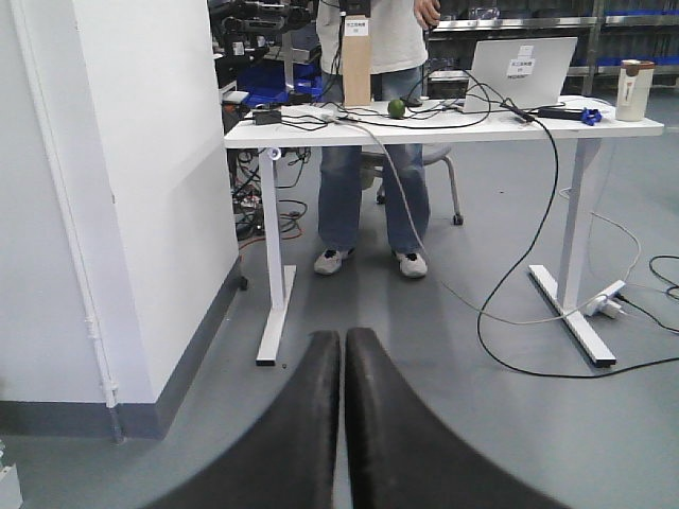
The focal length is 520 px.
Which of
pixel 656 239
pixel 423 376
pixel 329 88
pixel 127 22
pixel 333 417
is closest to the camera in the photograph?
pixel 333 417

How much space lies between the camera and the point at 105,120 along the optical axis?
3.636 ft

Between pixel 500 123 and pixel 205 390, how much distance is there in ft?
3.794

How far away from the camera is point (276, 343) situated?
1747 millimetres

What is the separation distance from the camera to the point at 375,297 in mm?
2066

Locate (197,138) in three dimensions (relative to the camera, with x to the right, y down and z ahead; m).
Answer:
(-0.448, -0.321, 1.687)

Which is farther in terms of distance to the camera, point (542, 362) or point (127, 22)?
point (542, 362)

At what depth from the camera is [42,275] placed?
122.4 cm

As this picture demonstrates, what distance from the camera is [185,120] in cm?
156.8

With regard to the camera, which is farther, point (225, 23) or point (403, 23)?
point (225, 23)

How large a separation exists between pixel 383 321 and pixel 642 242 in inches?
54.79

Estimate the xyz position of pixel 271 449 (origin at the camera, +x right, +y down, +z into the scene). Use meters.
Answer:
(-0.009, 0.028, 0.071)

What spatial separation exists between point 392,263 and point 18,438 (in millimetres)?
1498

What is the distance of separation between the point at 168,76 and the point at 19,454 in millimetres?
1062

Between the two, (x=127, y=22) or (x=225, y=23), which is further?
(x=225, y=23)

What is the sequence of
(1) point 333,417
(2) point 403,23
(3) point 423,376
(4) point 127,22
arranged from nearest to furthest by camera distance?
(1) point 333,417, (4) point 127,22, (3) point 423,376, (2) point 403,23

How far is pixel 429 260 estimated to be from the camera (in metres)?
2.355

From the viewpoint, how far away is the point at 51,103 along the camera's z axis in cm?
106.1

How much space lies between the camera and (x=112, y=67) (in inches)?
44.77

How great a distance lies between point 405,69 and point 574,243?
0.834 meters

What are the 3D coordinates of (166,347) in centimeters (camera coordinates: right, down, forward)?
(-46.4, 29.6, 142.8)

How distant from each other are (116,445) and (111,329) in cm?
34.0

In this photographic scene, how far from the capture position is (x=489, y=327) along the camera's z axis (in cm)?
185.0
